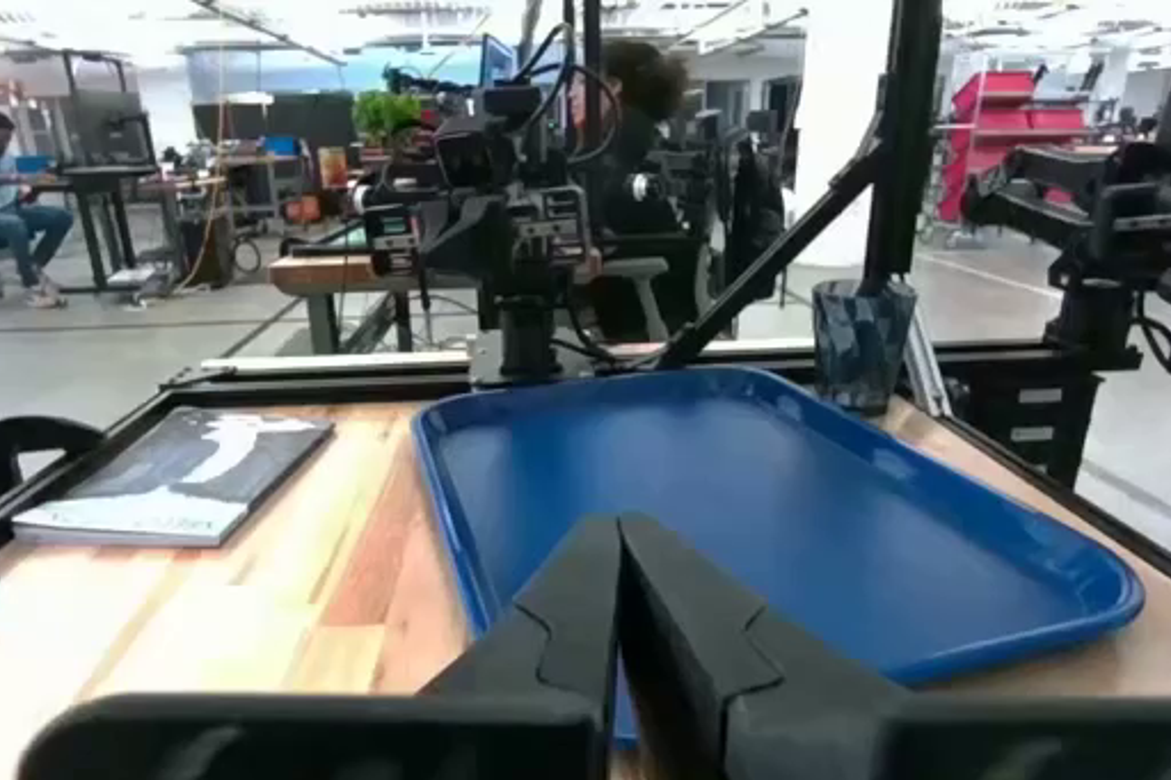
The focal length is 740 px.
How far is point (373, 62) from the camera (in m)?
4.670
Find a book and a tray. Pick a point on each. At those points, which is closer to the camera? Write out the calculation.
Book: pixel (174, 492), depth ≈ 54.1 cm
Tray: pixel (931, 575), depth ≈ 42.7 cm
Comparison: 42.7 < 54.1
Closer to the camera: tray
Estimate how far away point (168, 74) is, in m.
4.621
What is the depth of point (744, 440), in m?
0.619
